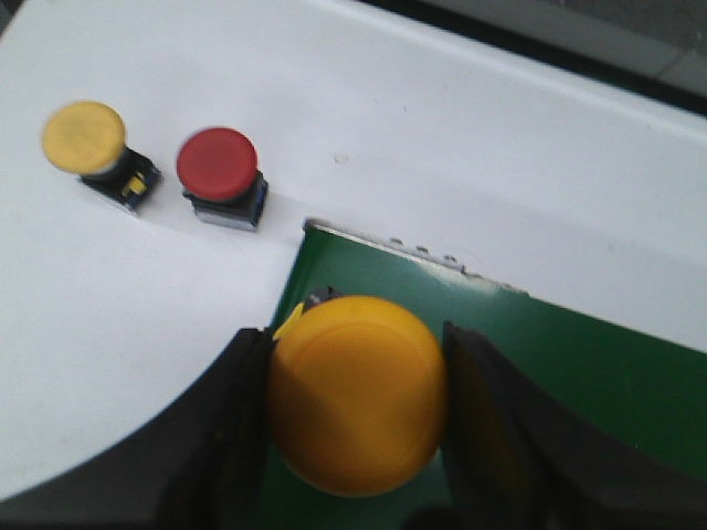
What distance is the spot at pixel (x=498, y=255) from the camera at, in cm? Number only.
33.5
What depth does the camera see the spot at pixel (x=20, y=426) at, in cm? Number only.
29.0
I'd like the distance from the camera to the spot at pixel (x=152, y=281). I need it in cm. Number only.
31.5
